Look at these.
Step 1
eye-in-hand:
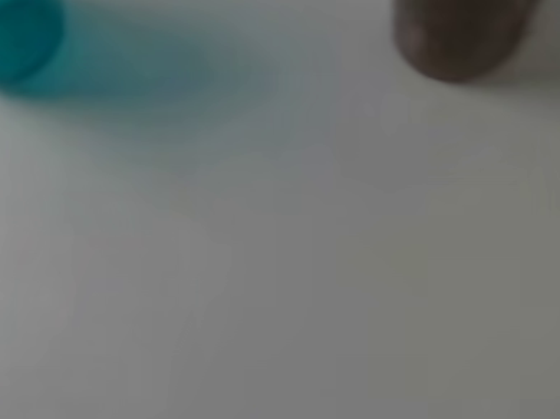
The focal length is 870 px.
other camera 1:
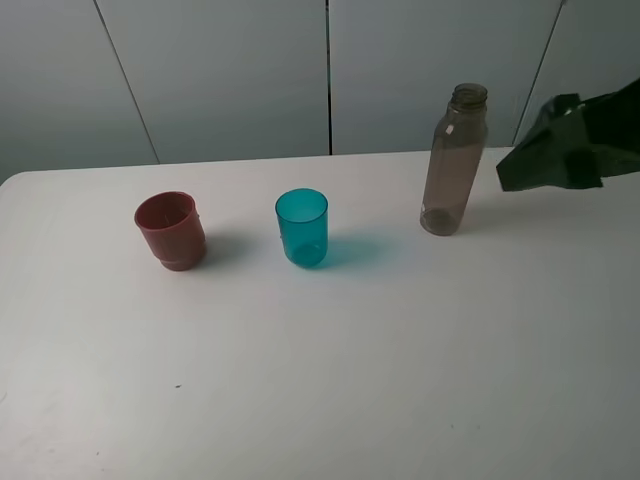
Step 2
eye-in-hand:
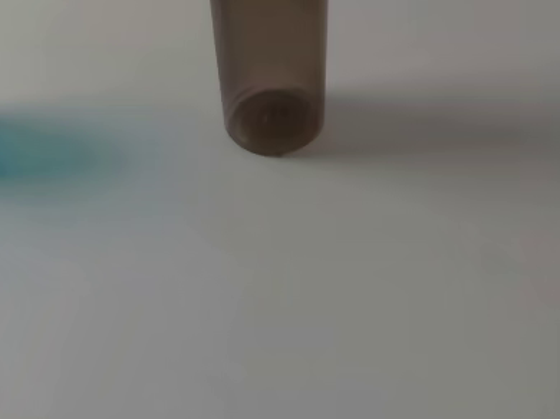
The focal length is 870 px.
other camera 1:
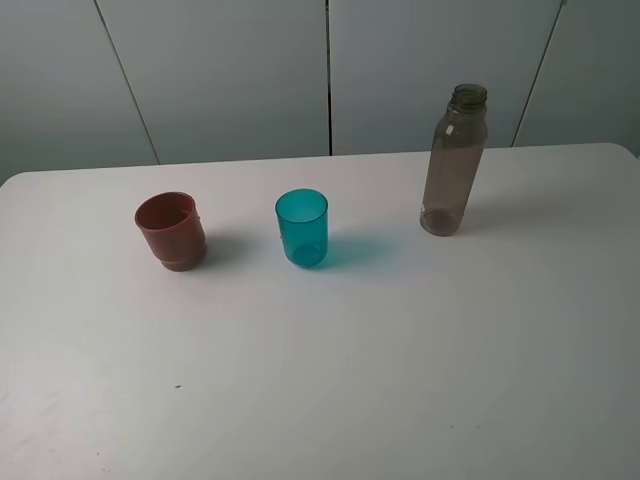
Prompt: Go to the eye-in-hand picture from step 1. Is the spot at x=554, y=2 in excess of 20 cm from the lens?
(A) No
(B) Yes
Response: B

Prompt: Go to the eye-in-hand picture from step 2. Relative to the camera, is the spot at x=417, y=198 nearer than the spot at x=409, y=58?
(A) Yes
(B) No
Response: A

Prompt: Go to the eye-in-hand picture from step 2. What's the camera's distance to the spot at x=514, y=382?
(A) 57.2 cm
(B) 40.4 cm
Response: B

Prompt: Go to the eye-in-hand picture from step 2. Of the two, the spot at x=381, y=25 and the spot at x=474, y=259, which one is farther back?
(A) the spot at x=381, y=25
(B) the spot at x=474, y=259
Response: A

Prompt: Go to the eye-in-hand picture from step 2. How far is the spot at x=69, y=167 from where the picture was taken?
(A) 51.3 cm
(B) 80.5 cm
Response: A

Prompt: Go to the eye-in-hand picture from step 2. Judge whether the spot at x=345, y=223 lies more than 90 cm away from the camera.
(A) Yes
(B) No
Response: B

